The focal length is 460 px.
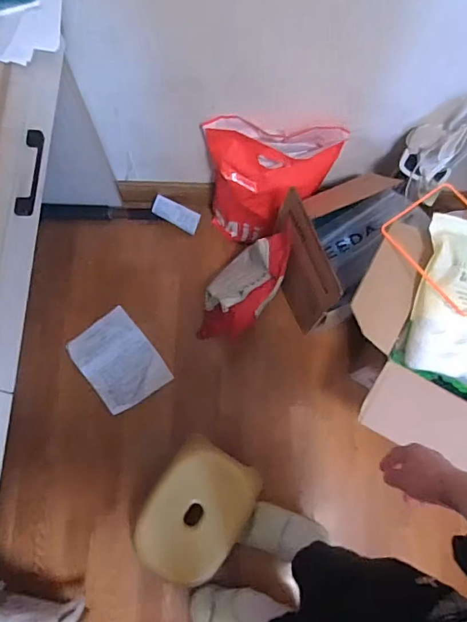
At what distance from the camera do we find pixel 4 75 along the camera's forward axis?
1.920ft

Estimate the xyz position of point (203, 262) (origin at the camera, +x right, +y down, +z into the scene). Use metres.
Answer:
(-0.087, -0.141, 1.322)

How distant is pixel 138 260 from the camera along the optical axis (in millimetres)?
1308

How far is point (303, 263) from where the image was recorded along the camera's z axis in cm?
106.5

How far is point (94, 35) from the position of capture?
33.37 inches

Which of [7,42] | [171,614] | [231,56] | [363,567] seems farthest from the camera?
[171,614]

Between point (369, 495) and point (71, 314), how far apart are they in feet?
3.018

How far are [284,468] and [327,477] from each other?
113 mm

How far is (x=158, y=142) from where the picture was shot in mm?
1121

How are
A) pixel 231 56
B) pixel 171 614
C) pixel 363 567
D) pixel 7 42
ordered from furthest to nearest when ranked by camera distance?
1. pixel 171 614
2. pixel 231 56
3. pixel 363 567
4. pixel 7 42

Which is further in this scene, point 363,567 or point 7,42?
point 363,567

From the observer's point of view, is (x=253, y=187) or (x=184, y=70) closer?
(x=184, y=70)

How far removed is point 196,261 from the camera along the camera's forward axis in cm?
132.1

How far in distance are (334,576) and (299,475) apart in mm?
409

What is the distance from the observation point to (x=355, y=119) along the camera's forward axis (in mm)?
1027

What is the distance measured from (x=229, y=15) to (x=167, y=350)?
789mm

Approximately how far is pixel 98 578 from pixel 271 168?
1051mm

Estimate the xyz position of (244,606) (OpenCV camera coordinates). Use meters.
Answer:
(0.024, 0.684, 1.058)

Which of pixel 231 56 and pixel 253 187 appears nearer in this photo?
pixel 231 56

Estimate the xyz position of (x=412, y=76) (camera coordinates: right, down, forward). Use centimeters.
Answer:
(35.7, -46.8, 91.5)

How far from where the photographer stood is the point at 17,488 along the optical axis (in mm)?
1132

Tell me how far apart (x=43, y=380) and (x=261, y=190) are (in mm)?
743

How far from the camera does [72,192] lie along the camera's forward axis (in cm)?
117.9
